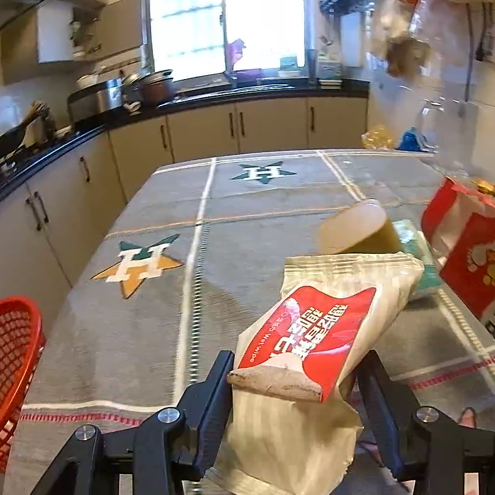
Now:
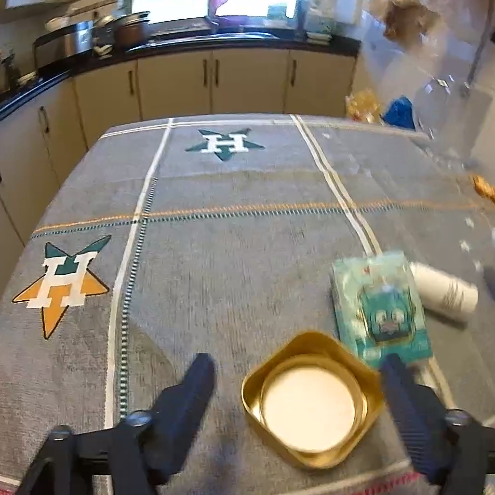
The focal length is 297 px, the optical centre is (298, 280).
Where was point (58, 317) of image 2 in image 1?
[137, 285]
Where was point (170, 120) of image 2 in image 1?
[213, 159]
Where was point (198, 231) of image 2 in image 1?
[251, 227]
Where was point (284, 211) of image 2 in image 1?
[317, 212]
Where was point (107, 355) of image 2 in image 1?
[182, 304]
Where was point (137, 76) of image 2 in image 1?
[168, 131]
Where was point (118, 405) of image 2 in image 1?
[191, 334]
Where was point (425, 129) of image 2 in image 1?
[430, 148]
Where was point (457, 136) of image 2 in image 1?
[456, 147]
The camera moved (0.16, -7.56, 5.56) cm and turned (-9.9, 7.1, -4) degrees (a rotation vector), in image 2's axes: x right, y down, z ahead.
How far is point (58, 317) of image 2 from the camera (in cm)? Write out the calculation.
In image 1: (137, 285)
Lens distortion: too large to triangulate
Depth by eye ~ 16.7 cm
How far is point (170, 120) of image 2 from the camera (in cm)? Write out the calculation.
In image 1: (213, 159)
Lens distortion: too large to triangulate
Depth by eye ~ 40.8 cm
